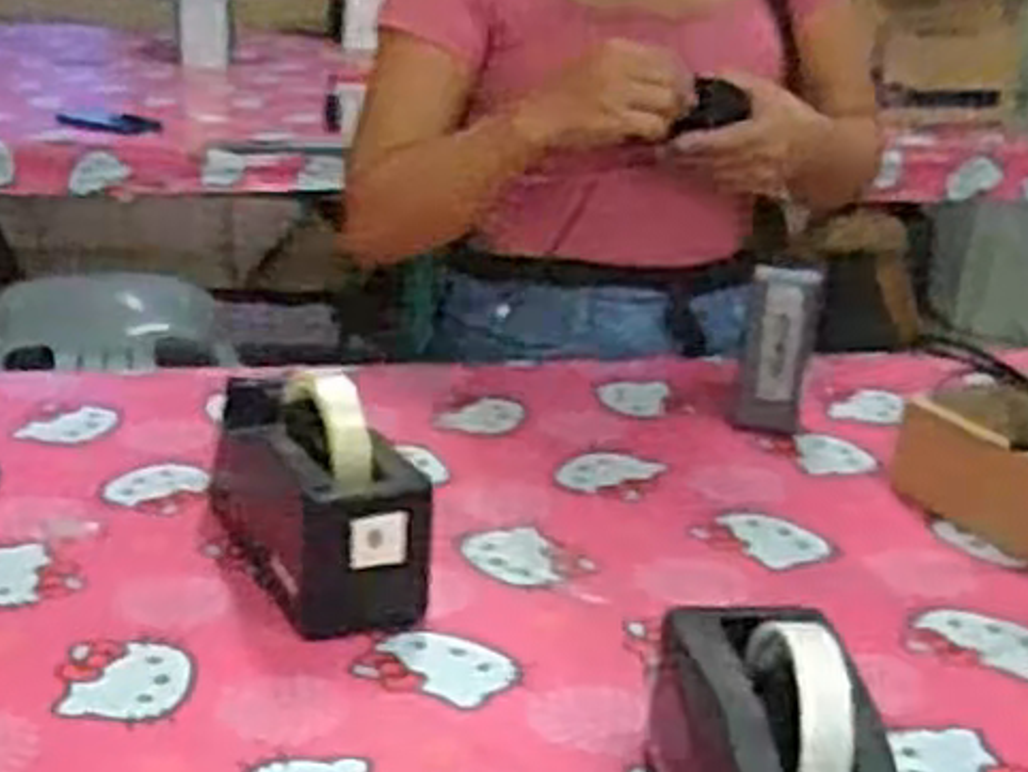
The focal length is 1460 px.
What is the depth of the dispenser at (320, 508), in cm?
88.1
